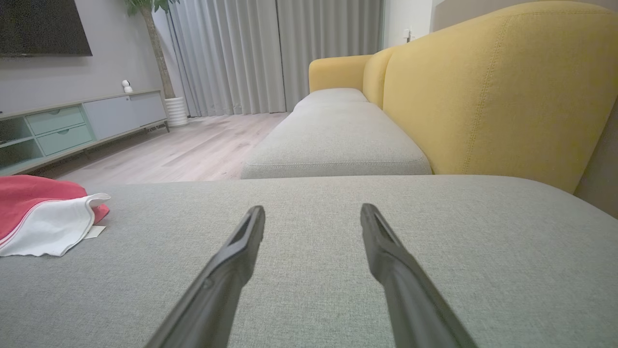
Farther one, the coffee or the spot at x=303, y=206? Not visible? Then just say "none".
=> none
Estimate how far the spot at x=558, y=262 lies from the spot at x=414, y=49 in the physical scene. I need it in meters. Number only.
=> 0.98
Could you estimate how far the low cabinet is from the camera, in meters? Number only. Not visible? Then just say "none".
=> 1.80
Taking depth into account, what's the distance between the spot at x=276, y=51 and the spot at x=148, y=93, in meters? Number only.
=> 1.80
